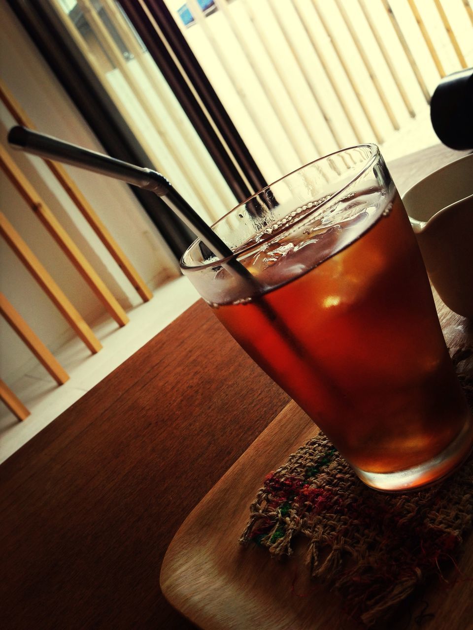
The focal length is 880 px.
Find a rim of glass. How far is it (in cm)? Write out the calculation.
Location: (294, 222)
Edges: (181, 267), (378, 146)
Span in the image = √((378 − 181)² + (267 − 146)²) = 231 px
Physical span ≈ 8.6 cm
Distance = focal length × physical span / span in the image = 880 × 8.6 / 231 = 32.8 cm
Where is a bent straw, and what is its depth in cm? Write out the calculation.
Location: (177, 206)
Edges: (18, 126), (344, 395)
Span in the image = √((344 − 18)² + (395 − 126)²) = 423 px
Physical span ≈ 15.1 cm
Distance = focal length × physical span / span in the image = 880 × 15.1 / 423 = 31.4 cm
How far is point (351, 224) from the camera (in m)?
0.328
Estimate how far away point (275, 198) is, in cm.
39.9
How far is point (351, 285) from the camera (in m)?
0.324
